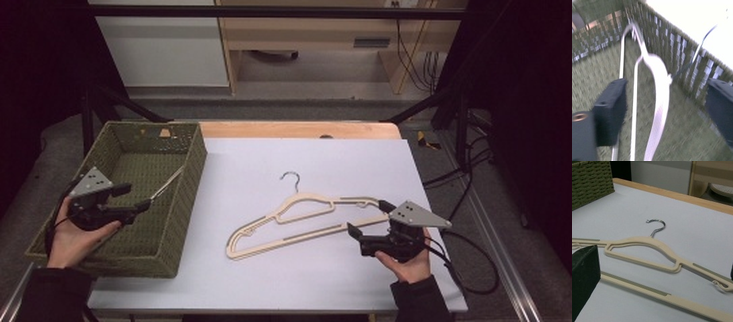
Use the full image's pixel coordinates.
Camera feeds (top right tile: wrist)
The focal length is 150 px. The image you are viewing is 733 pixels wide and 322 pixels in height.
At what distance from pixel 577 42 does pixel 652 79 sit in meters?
0.169

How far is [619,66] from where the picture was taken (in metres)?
0.299

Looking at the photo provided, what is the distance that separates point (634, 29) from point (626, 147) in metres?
0.224

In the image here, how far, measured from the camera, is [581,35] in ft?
0.942

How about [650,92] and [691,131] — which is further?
[650,92]

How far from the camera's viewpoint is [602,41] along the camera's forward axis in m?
0.323

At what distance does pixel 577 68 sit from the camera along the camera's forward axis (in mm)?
306

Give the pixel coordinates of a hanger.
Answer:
[656, 101]

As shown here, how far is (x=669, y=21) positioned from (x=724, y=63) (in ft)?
0.285

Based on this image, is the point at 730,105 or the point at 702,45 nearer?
the point at 730,105

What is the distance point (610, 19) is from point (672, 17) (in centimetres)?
17.2

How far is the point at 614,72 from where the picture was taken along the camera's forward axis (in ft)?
0.955

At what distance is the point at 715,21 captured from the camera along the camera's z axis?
0.362 m

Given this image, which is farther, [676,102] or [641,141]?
[676,102]

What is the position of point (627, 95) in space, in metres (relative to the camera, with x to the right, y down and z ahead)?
(-0.044, 0.027, 0.261)

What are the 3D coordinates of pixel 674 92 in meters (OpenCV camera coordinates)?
(0.038, 0.022, 0.253)

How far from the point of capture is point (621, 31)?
0.330 meters

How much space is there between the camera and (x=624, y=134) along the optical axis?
0.224m
